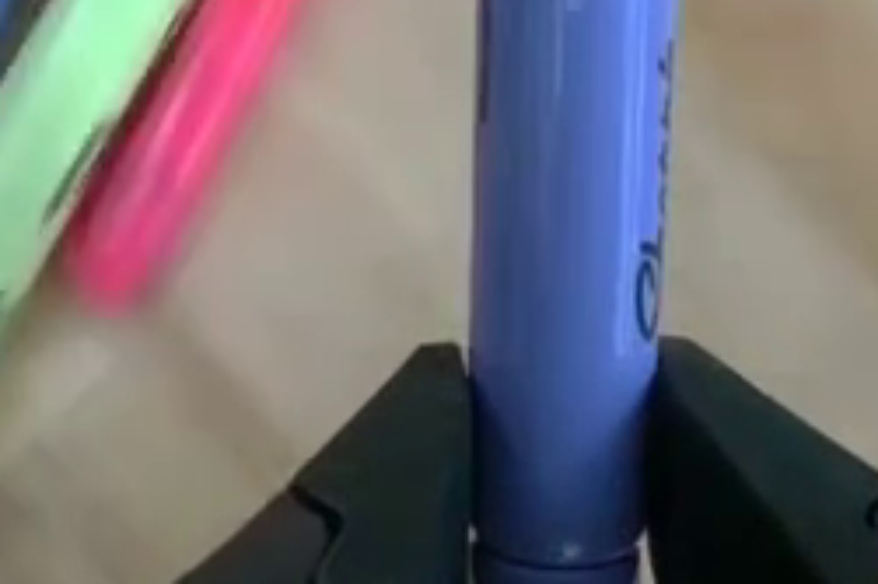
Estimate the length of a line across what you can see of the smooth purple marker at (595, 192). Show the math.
True size ≈ 1.5 cm
Edges: (478, 189), (663, 194)
Size in the image = sqrt((663 - 478)^2 + (194 - 189)^2) = 185 px
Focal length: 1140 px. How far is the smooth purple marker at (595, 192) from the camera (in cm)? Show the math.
Depth = focal length * true size / size in the image = 1140 * 1.5 / 185 = 9.2 cm
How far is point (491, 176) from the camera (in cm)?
9.3
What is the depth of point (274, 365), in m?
0.16
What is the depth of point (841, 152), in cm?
17.0
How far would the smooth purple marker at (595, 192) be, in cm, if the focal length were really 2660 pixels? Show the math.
Depth = focal length * true size / size in the image = 2660 * 1.5 / 185 = 21.6 cm
